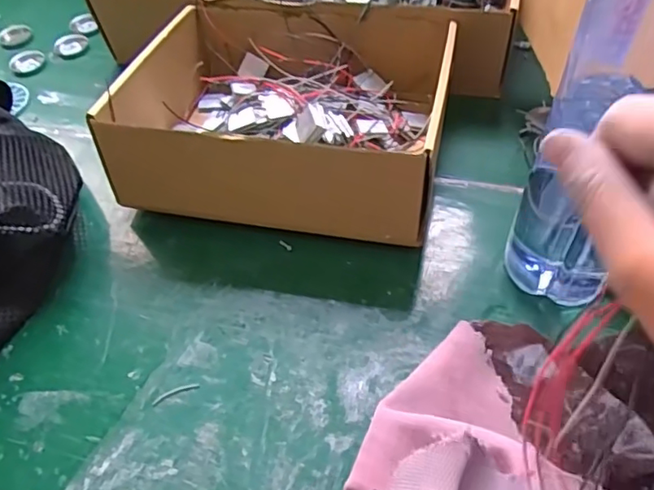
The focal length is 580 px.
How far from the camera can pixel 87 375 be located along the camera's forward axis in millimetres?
326

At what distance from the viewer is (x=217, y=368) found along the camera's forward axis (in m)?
0.325

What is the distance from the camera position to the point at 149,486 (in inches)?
11.31

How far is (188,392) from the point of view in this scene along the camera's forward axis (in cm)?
31.7

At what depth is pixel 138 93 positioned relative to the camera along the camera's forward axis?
393 millimetres

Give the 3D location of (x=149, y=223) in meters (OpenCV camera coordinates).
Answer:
(-0.121, -0.015, 0.393)

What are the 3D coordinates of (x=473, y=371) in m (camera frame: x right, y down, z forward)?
(0.077, 0.066, 0.299)

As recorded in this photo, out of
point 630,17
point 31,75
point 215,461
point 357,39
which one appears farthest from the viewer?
point 31,75

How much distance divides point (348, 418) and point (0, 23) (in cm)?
56.3

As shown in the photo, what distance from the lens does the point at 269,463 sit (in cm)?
28.9

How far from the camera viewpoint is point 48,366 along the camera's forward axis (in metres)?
0.331

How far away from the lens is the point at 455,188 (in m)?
0.397

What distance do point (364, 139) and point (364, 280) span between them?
10.5cm

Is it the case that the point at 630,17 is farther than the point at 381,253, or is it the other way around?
the point at 381,253

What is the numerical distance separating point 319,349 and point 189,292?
0.299ft

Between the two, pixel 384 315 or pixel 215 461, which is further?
pixel 384 315

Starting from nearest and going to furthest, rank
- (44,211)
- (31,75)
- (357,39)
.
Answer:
(44,211), (357,39), (31,75)

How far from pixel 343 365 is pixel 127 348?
0.416 ft

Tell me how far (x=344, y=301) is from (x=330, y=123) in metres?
0.122

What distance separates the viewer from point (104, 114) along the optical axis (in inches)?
13.98

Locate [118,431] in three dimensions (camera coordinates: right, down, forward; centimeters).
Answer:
(-11.1, 9.9, 30.5)

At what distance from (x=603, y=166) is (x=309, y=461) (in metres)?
0.199
